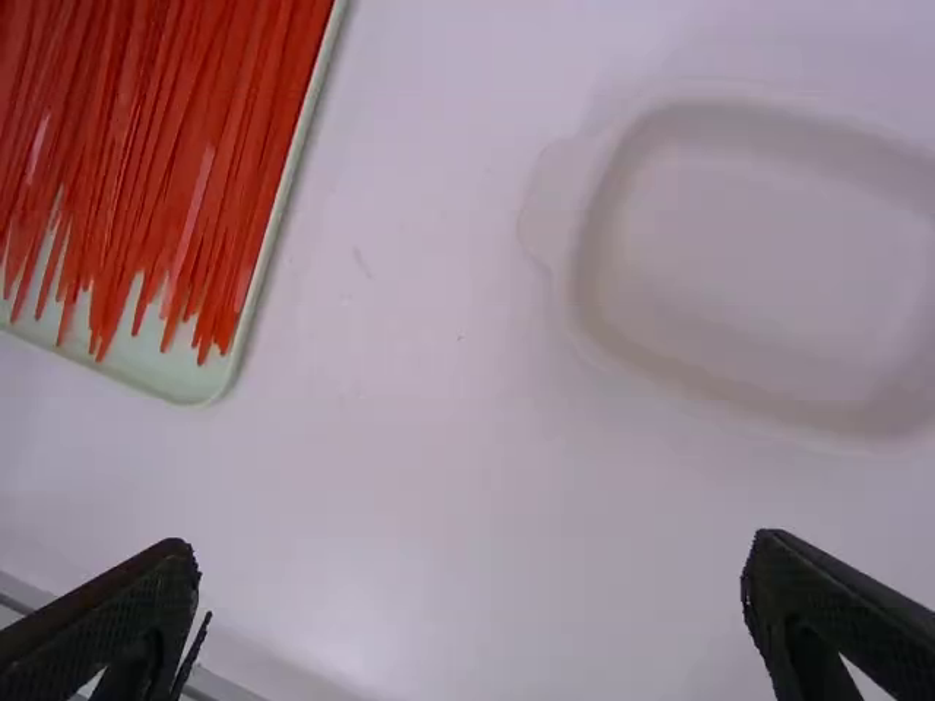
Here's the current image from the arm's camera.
Are my fingertips within 33 centimeters of the dish at [760, 249]?
Answer:
Yes
What's the depth to the tray at [176, 383]?
Answer:
Estimated at 35.3 centimeters.
